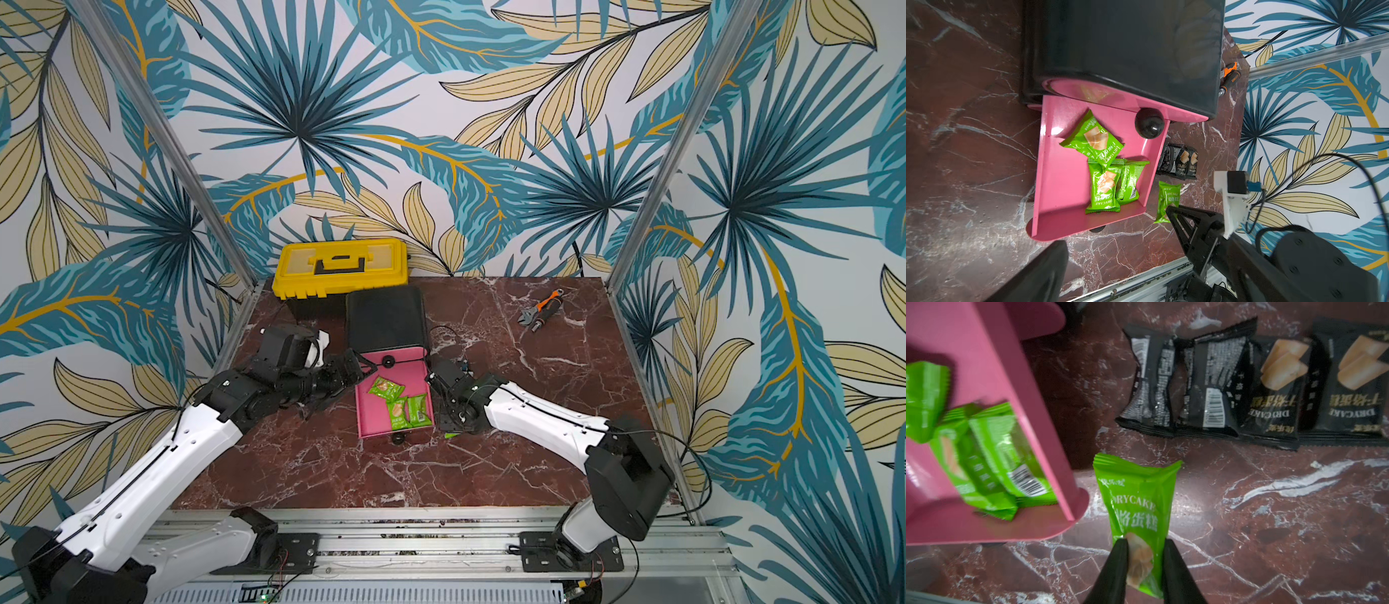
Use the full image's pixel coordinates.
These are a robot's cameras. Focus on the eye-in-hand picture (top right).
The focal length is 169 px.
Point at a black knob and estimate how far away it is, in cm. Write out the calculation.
Location: (1149, 125)
Opposite edges: (1135, 124), (1165, 124)
Apparent span = 1165 − 1135 = 30 px
Real span ≈ 3.0 cm
Distance from the camera = focal length × real span / apparent span = 169 × 3.0 / 30 = 16.9 cm
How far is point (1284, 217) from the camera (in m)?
0.62
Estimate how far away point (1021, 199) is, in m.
0.23
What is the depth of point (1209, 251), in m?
0.23
